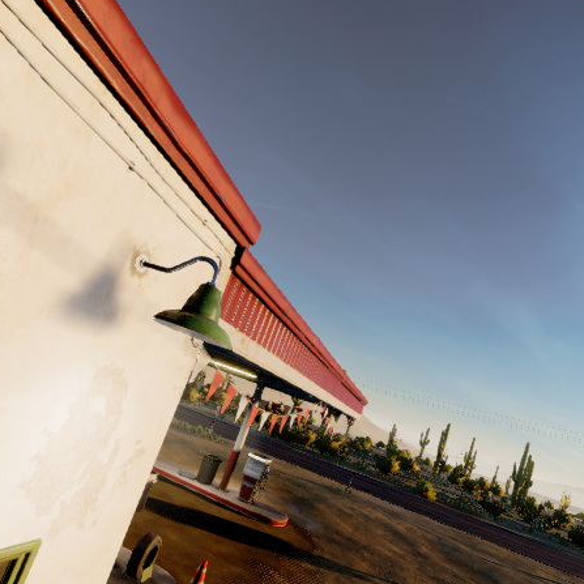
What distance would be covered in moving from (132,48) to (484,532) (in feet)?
89.3

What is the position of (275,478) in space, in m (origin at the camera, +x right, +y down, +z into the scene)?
(-0.77, 8.63, 18.35)

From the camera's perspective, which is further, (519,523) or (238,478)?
(519,523)

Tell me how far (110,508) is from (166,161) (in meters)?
2.33

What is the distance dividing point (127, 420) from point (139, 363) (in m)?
0.40

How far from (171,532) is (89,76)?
395 inches

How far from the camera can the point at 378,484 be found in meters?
27.6

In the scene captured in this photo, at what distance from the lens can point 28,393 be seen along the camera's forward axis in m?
2.00

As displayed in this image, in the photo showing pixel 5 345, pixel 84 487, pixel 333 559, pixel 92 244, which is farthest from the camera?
pixel 333 559

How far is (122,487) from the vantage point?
285cm

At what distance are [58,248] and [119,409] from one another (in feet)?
3.77

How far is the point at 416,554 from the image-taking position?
46.2 feet

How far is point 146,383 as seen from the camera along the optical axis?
2.84 meters

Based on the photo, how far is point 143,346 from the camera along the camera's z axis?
272 cm

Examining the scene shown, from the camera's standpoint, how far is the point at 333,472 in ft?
84.8

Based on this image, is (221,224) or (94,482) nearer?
(94,482)

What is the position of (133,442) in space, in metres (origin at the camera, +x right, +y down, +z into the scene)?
(-1.11, 1.07, 2.86)

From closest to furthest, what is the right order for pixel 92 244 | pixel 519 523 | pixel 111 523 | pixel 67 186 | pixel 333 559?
pixel 67 186
pixel 92 244
pixel 111 523
pixel 333 559
pixel 519 523

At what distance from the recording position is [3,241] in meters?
1.76

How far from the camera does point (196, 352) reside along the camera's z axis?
3.35 meters

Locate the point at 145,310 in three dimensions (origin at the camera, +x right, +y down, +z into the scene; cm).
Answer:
(-92, 13, 267)

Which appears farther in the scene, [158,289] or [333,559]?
[333,559]

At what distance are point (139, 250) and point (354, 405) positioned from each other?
11896mm
